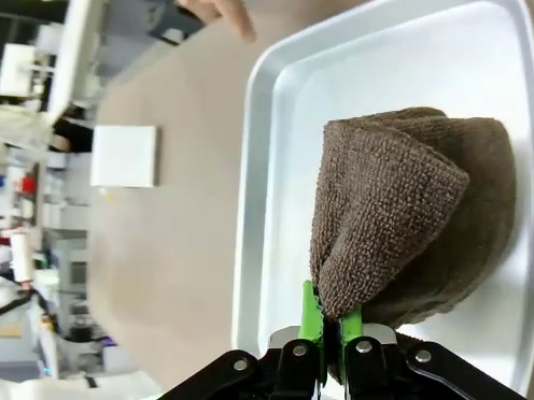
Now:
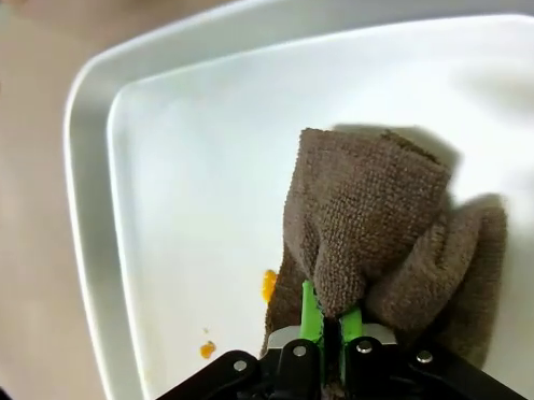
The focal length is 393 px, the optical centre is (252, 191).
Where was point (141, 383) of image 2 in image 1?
[267, 268]
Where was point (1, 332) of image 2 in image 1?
[140, 278]
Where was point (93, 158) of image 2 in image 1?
[263, 109]
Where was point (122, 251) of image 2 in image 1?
[273, 168]
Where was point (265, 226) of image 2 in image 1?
hidden
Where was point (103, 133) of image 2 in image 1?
[271, 96]
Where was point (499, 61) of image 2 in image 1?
[471, 29]
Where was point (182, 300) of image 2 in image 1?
[309, 190]
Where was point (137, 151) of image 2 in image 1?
[292, 103]
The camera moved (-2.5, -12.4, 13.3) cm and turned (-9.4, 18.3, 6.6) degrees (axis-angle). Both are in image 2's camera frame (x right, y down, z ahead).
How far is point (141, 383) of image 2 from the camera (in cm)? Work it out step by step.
In image 1: (267, 268)
Lens distortion: too large to triangulate
Estimated depth ≈ 26.2 cm
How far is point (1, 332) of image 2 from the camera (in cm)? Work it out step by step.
In image 1: (140, 278)
Lens distortion: too large to triangulate
Estimated depth ≈ 47.7 cm
